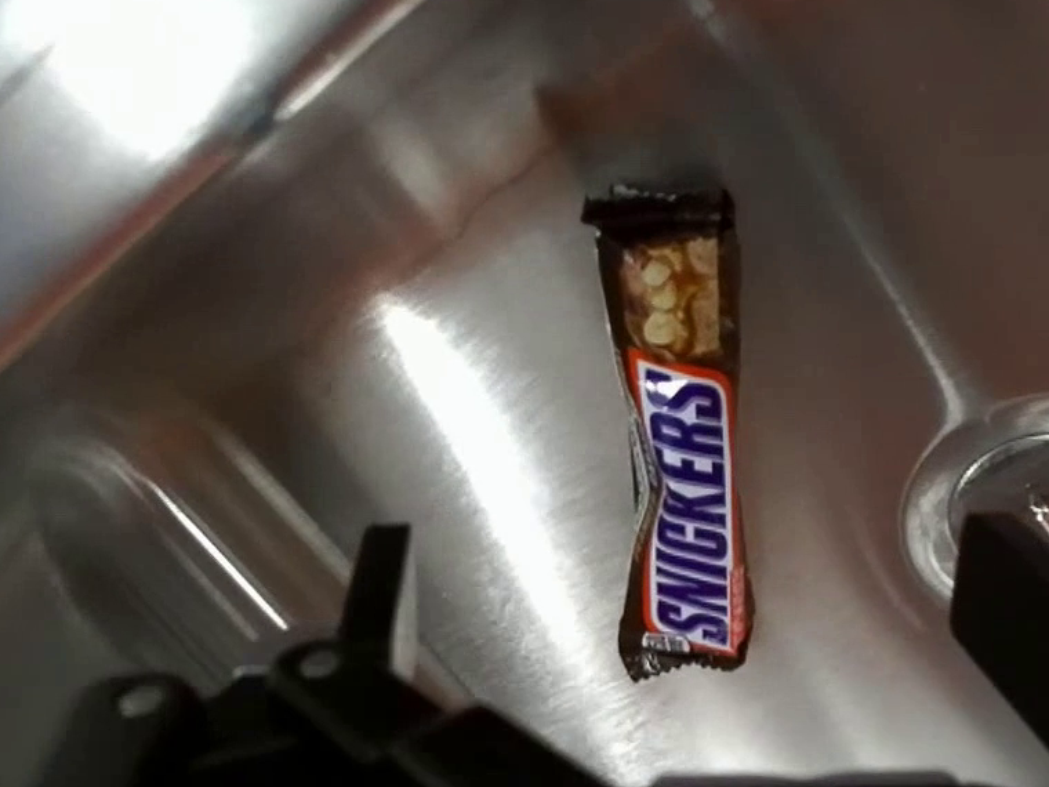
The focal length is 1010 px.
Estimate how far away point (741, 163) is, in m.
0.237
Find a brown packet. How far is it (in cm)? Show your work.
Position in the image: (692, 482)
Edge pixels: (656, 189), (697, 665)
Size in pixels = √((697 − 656)² + (665 − 189)²) = 478 px
Physical size ≈ 12.2 cm
Distance from the camera = focal length × physical size ÷ size in pixels = 1010 × 12.2 ÷ 478 = 25.8 cm
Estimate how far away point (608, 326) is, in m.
0.257
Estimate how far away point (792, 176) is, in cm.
23.7
